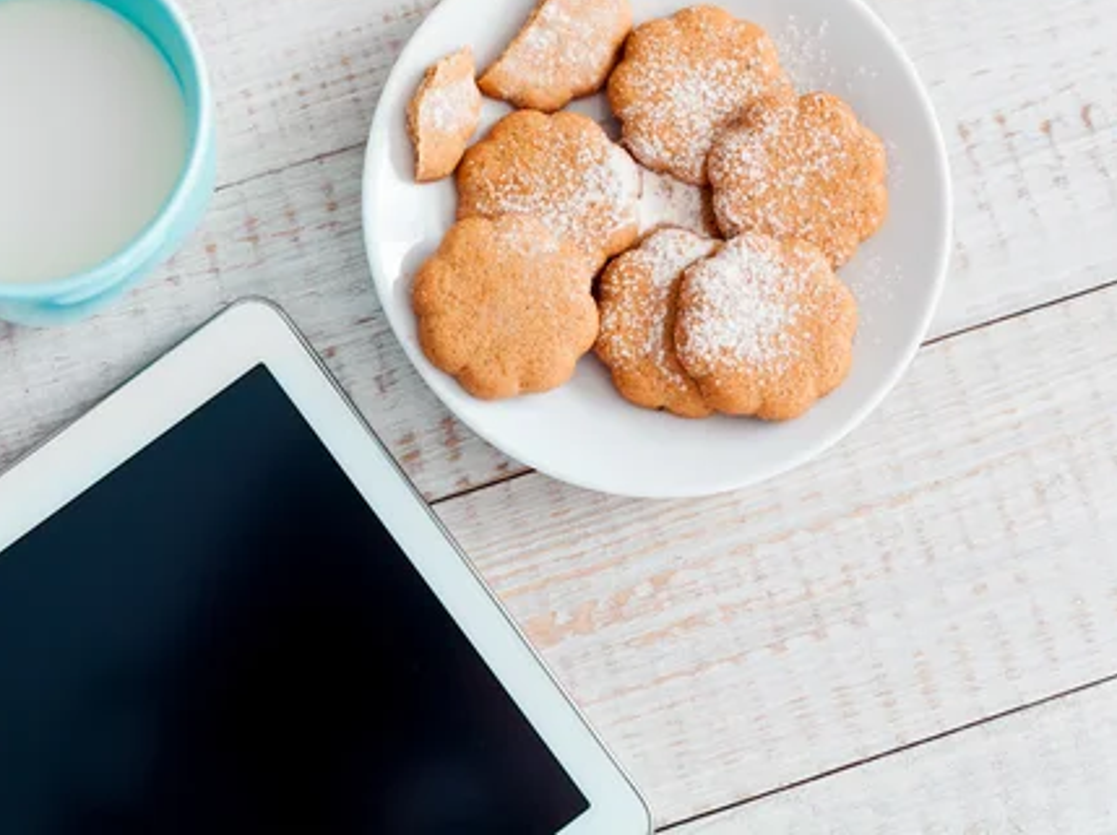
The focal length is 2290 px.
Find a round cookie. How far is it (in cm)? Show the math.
Pixel: (649, 321)
Edges: (647, 407), (657, 230)
Apparent size = sqrt((657 - 647)^2 + (407 - 230)^2) = 177 px
Real size: about 4.7 cm
Distance from the camera = focal length * real size / apparent size = 2290 * 4.7 / 177 = 60.8 cm
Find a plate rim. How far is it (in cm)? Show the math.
Pixel: (925, 123)
Edges: (425, 14), (904, 373)
Apparent size = sqrt((904 - 425)^2 + (373 - 14)^2) = 599 px
Real size: about 15.8 cm
Distance from the camera = focal length * real size / apparent size = 2290 * 15.8 / 599 = 60.4 cm
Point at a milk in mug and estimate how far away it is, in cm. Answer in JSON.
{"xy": [35, 136], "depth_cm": 54.7}
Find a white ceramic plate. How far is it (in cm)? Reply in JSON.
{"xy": [816, 63], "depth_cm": 61.3}
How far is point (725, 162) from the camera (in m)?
0.605
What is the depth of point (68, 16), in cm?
55.5
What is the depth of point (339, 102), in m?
0.638
